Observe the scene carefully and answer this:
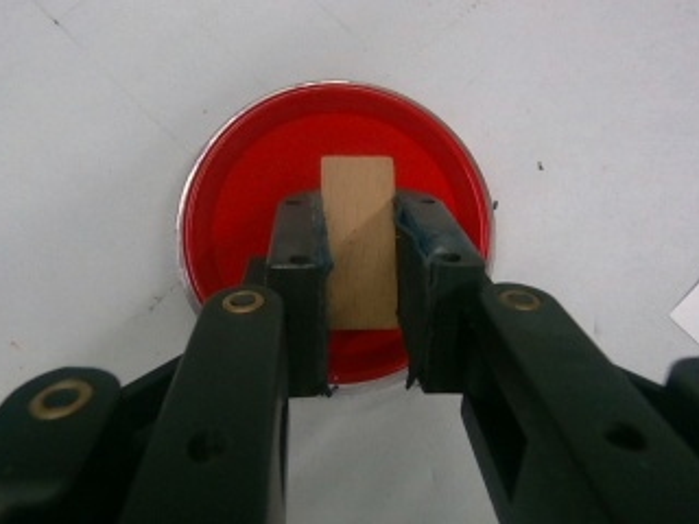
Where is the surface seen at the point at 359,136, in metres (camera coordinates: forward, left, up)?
(0.122, -0.002, 0.032)

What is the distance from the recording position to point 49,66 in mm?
133

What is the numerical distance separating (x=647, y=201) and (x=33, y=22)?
0.18m

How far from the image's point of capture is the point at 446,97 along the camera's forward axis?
13.9 cm

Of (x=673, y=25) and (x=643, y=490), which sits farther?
(x=673, y=25)

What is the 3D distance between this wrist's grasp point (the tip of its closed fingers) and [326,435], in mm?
52

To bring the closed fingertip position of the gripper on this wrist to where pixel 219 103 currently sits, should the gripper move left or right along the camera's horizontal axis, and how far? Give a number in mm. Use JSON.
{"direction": "left", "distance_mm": 38}

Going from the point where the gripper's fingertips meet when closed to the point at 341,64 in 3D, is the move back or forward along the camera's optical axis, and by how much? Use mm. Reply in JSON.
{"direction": "forward", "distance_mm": 30}

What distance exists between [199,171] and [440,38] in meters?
0.08

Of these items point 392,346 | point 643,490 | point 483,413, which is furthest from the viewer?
point 392,346

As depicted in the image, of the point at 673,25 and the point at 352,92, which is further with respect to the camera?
the point at 673,25

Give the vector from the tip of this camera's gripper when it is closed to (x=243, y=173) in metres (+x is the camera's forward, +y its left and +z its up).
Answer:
(0.011, 0.028, 0.018)

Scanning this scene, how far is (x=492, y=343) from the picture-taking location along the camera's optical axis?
73 millimetres

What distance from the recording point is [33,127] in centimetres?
13.0

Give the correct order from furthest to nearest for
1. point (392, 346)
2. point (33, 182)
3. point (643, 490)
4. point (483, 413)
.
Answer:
point (33, 182), point (392, 346), point (483, 413), point (643, 490)

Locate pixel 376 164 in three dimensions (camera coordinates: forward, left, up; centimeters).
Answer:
(10.3, -0.6, 2.1)

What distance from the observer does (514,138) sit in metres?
0.14

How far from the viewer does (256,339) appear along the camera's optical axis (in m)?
0.07

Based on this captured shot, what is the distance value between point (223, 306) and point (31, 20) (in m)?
0.12

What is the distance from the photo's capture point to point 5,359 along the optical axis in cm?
12.1

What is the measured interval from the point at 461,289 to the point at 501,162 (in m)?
0.07

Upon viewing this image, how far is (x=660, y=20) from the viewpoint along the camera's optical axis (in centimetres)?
14.6

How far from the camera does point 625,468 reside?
49 mm

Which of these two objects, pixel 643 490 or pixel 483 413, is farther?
pixel 483 413

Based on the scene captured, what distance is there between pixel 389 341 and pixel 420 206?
0.03 metres

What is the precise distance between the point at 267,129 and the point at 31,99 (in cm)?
7.2

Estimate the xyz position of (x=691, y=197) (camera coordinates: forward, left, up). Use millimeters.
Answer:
(138, -98, 18)
